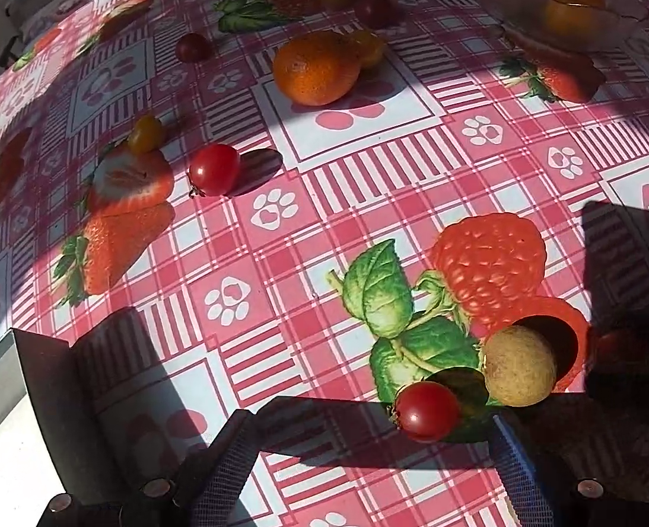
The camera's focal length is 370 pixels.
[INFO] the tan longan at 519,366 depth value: 9.2 cm
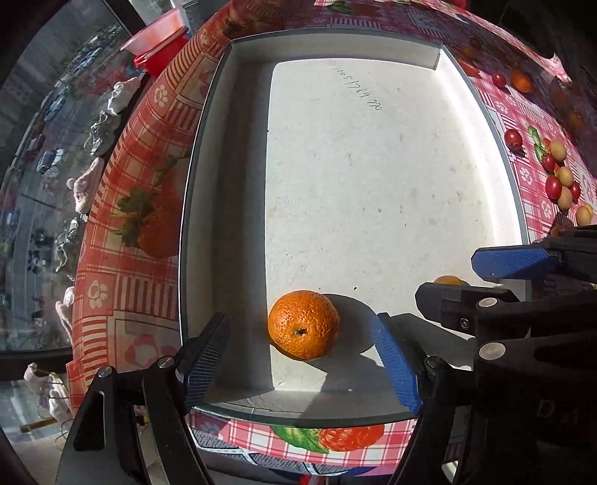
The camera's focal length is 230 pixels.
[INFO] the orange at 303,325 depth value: 10.2 cm
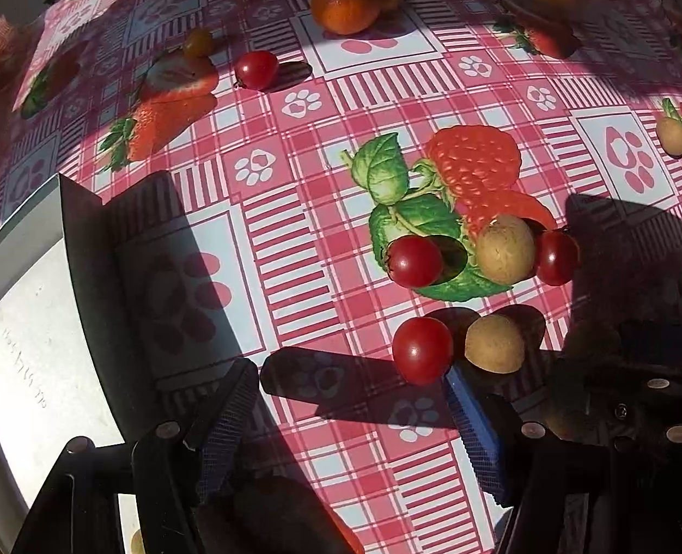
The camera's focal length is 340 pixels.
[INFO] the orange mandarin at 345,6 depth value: 13.0 cm
